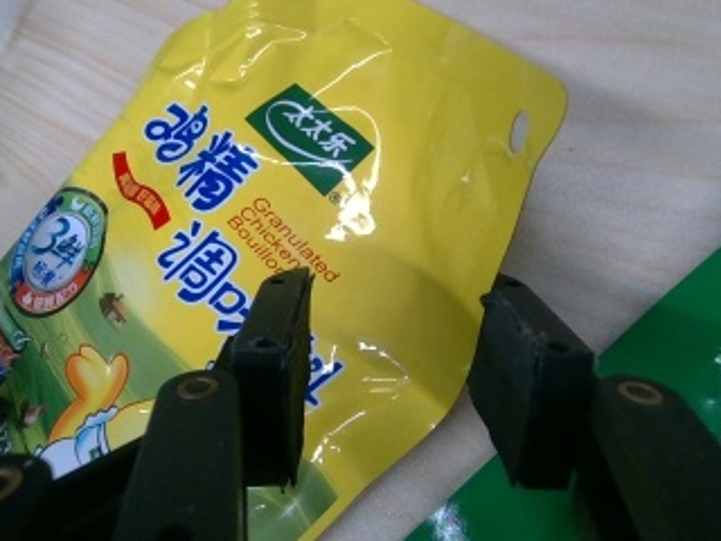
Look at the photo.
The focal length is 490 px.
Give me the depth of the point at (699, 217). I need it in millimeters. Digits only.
110
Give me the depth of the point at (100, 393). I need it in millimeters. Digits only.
130
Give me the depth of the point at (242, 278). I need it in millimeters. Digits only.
127
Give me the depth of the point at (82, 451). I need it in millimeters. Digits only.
129
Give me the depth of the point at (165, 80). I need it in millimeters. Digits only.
152
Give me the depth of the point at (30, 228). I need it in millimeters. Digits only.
156
